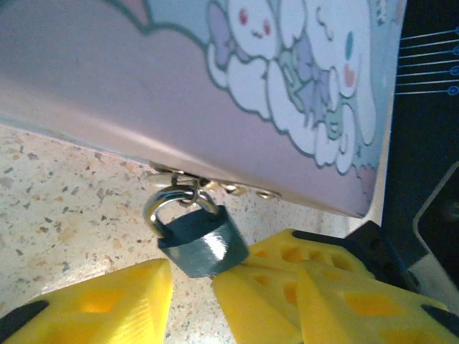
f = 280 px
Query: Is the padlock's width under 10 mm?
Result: Nope
